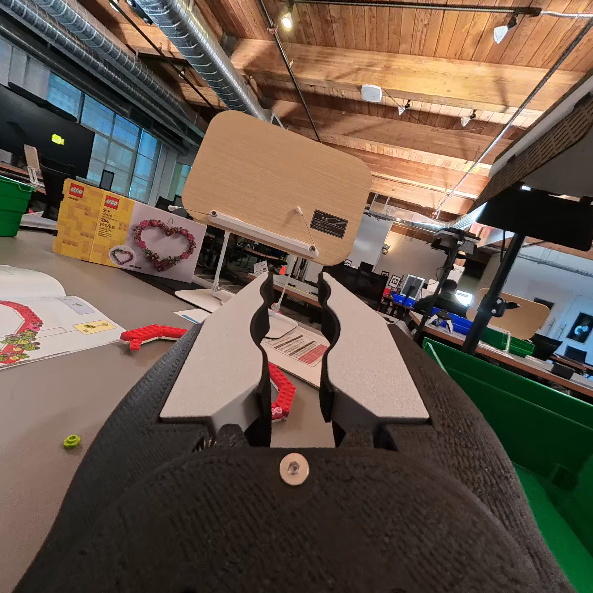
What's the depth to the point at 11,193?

44.0 cm or so.

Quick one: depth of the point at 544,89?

Approximately 248.7 cm.

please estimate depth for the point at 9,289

It's about 27.4 cm away.

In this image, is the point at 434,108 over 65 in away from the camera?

yep

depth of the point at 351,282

320.0 cm or so.

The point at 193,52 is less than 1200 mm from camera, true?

nope

